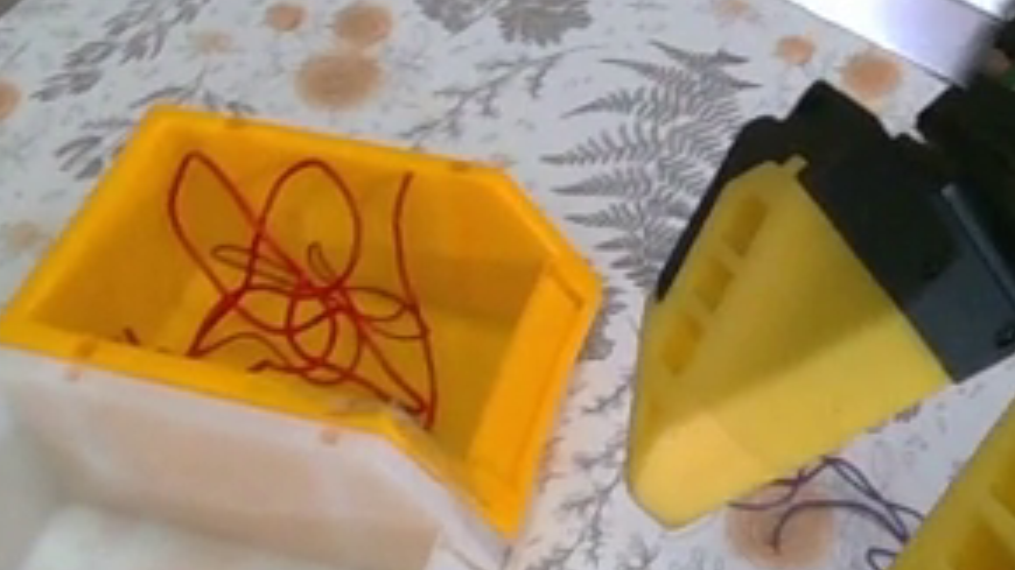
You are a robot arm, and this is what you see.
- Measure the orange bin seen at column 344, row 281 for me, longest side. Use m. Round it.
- Around 0.18 m
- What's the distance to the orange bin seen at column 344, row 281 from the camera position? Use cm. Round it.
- Around 54 cm
